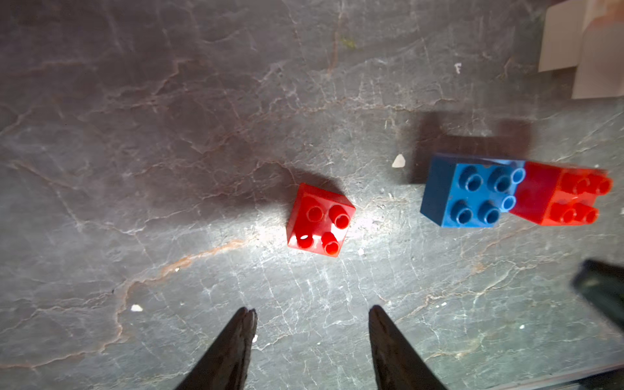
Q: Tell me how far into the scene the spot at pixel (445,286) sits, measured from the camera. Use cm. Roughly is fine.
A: That's 18 cm.
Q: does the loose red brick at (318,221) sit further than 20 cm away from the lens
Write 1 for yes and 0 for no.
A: 0
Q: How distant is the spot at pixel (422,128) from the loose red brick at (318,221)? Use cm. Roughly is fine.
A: Estimated: 8 cm.
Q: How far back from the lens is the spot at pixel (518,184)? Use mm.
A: The camera is 138 mm from the spot at pixel (518,184).
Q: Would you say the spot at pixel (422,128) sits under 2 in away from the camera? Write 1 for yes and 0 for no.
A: 0
